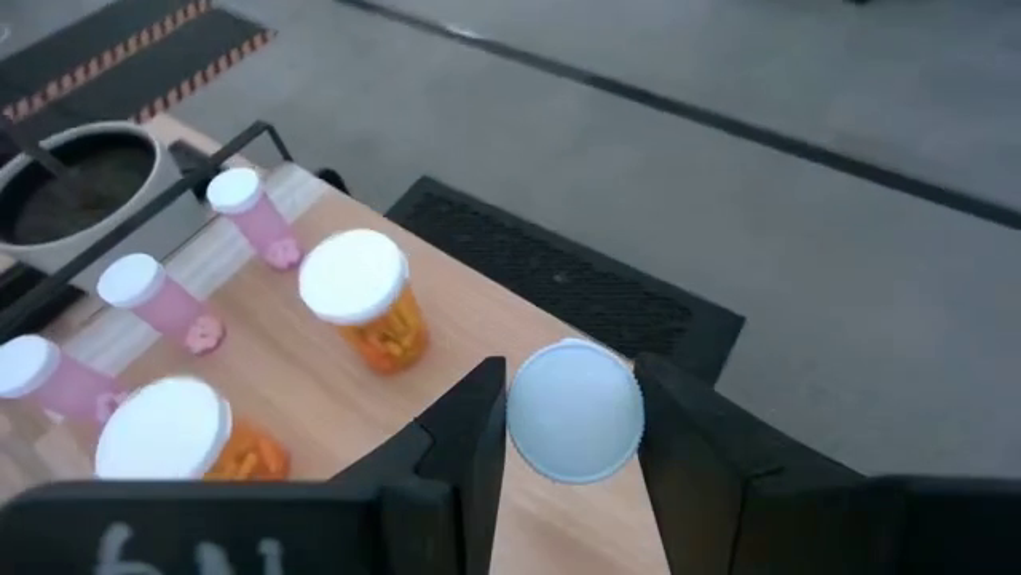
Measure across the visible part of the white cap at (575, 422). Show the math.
Actual size ≈ 2.6 cm
Edges: (575, 339), (575, 483)
Size in the image = 483 - 339 = 144 px
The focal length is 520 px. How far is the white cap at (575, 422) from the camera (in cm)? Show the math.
Distance from the camera = focal length * actual size / size in the image = 520 * 2.6 / 144 = 9.4 cm
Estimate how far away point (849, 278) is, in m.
1.092
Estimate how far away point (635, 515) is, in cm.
22.0
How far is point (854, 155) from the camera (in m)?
1.350
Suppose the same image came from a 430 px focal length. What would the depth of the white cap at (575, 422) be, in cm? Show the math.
Distance from the camera = focal length * actual size / size in the image = 430 * 2.6 / 144 = 7.8 cm
